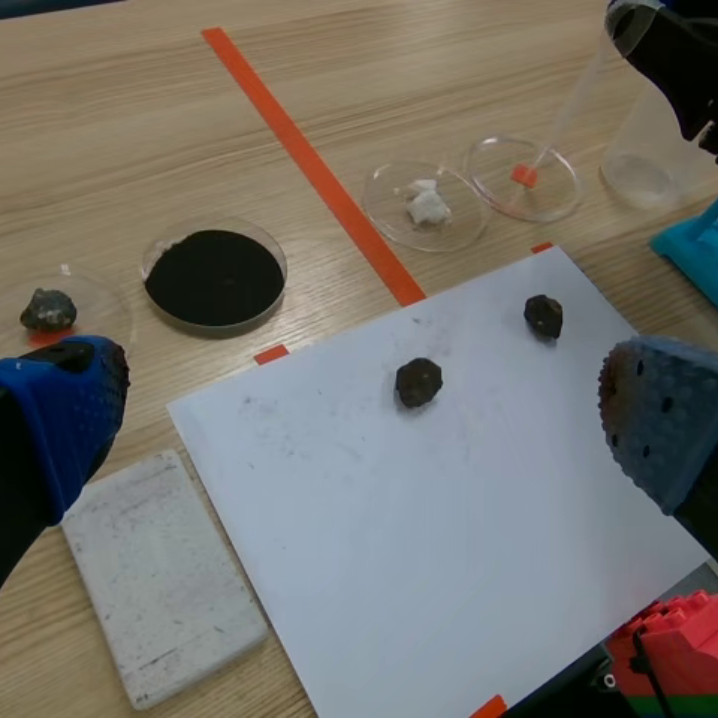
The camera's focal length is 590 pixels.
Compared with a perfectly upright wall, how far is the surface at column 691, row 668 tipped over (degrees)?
10°
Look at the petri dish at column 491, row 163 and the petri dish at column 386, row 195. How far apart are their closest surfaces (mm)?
9 millimeters
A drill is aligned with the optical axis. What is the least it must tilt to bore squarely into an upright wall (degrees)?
56°
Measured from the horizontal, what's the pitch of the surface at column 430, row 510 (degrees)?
0°
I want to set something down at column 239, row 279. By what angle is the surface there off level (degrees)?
2°
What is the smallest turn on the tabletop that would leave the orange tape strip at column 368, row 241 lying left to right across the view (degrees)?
59°
